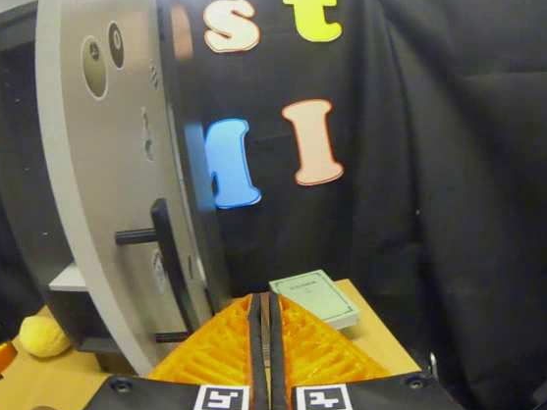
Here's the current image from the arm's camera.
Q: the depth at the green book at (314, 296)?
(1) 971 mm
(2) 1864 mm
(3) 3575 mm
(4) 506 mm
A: (4)
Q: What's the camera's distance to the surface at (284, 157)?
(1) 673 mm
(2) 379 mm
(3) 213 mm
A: (1)
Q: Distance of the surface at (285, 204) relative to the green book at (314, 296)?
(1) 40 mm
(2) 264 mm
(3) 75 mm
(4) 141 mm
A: (2)
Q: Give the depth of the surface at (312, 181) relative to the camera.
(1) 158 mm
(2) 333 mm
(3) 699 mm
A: (3)
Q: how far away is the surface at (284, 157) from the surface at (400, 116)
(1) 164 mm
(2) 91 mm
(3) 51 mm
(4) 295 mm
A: (4)
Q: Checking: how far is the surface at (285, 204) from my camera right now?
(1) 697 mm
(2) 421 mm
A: (1)
